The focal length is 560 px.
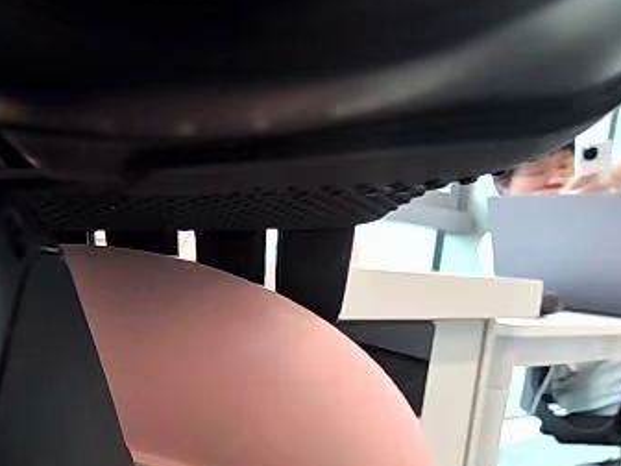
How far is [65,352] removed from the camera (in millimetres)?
59

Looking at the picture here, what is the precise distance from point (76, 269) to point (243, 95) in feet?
0.211

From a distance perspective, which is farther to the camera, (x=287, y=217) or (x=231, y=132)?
(x=287, y=217)

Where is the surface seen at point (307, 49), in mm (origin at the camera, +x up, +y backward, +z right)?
(16, -52, -1)

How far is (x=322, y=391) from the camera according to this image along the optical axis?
11.2cm

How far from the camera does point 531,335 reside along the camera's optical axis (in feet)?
2.492

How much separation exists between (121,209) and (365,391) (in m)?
0.069

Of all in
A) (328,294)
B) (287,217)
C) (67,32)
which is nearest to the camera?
(67,32)

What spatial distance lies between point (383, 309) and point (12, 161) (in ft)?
1.506

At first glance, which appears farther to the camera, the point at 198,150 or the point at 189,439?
the point at 189,439

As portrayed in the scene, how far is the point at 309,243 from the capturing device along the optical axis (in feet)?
0.401

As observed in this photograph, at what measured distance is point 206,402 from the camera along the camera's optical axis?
3.99 inches

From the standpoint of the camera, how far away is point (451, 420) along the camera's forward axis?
2.190 ft

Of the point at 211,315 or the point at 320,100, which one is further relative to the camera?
the point at 211,315

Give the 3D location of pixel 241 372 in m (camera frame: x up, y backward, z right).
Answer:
(-0.027, -0.104, -0.013)

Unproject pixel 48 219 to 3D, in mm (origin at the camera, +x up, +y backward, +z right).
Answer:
(2, -71, -35)

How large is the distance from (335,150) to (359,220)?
3.6 cm

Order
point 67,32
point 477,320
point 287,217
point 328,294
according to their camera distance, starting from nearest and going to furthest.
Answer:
point 67,32 < point 287,217 < point 328,294 < point 477,320

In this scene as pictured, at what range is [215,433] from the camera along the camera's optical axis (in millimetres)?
102

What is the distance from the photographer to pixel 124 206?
0.257 feet

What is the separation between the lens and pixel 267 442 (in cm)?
10.5

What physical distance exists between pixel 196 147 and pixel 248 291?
0.057m
